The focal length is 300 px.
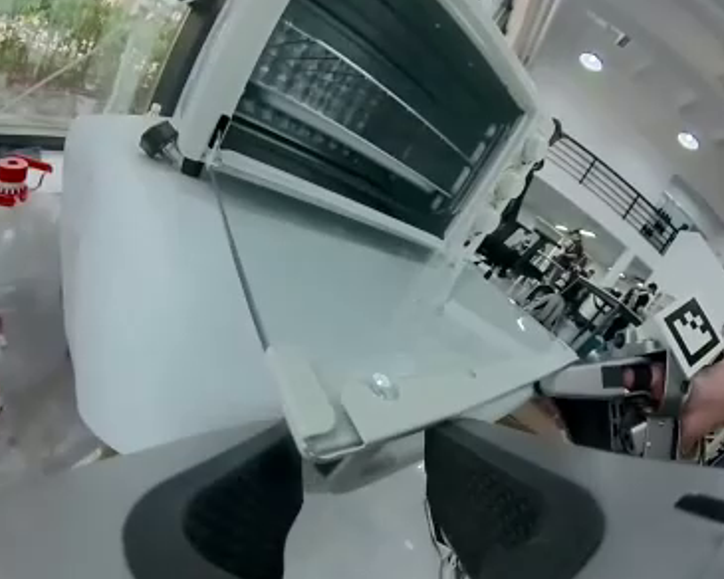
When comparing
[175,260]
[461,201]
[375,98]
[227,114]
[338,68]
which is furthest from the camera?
[461,201]

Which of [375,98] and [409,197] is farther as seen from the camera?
[409,197]

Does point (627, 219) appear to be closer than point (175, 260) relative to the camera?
No

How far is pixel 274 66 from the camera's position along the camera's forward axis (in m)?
0.20

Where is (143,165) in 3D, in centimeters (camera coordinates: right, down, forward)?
(-17.3, -9.6, 19.5)

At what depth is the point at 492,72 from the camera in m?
0.28

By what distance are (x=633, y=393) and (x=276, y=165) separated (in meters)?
0.38

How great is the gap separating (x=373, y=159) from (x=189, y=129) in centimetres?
19.2

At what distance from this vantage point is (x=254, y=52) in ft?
0.55

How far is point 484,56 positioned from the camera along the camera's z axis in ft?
0.86

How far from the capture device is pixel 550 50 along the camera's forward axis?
13.093 feet

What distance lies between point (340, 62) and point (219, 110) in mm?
116

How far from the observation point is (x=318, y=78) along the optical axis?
0.730 ft

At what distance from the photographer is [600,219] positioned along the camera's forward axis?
5421 mm

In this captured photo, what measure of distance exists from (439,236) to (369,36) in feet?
0.89

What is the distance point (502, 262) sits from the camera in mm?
2297

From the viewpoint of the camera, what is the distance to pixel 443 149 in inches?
13.47

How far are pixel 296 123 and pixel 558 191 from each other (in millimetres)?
7019

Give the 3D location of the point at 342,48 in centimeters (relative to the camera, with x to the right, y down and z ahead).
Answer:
(-1.7, -20.6, 21.2)

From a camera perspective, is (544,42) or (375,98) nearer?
(375,98)

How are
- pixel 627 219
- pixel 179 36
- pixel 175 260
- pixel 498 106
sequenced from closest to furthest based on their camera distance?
pixel 175 260 < pixel 498 106 < pixel 179 36 < pixel 627 219

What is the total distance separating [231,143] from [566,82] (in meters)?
6.80

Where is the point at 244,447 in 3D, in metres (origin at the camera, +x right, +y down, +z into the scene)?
(-0.029, 0.040, 0.069)
